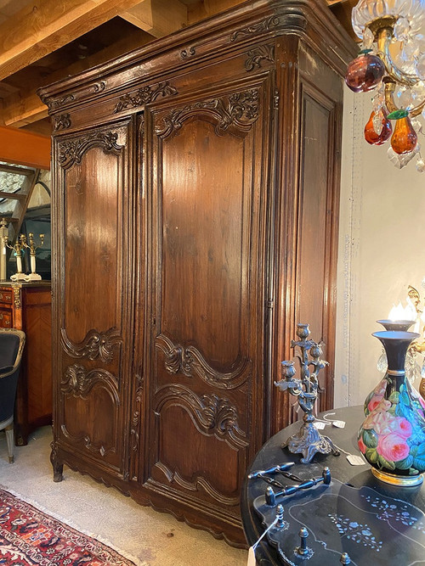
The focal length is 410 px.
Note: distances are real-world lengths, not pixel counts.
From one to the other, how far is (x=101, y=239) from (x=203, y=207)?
0.69 metres

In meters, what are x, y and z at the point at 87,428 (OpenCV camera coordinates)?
(-0.71, 0.83, 2.32)

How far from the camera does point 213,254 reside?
178cm

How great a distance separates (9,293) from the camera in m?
3.09

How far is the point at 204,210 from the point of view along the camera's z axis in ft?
5.93

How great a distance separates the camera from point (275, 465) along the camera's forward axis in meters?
1.09

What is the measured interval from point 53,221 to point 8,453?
1550mm

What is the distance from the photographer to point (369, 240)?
1.96m

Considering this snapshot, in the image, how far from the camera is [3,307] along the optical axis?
3146 millimetres

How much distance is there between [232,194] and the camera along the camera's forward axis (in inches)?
67.7

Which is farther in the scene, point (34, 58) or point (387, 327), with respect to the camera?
point (34, 58)

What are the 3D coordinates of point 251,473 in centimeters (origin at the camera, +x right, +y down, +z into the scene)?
(10, 48, 103)

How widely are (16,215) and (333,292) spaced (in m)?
3.48

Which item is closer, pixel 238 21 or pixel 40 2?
pixel 238 21

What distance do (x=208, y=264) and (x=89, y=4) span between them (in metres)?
1.27

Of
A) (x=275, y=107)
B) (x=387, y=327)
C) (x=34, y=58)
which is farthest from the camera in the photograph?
(x=34, y=58)

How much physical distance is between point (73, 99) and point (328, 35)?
1.38m

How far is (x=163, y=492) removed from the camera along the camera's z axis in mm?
1970

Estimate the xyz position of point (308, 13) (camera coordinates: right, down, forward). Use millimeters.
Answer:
(360, -1017, 1546)

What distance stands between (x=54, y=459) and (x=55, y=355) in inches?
24.9

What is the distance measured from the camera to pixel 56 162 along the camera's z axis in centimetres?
242

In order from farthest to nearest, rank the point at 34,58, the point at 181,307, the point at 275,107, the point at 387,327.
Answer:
the point at 34,58
the point at 181,307
the point at 275,107
the point at 387,327
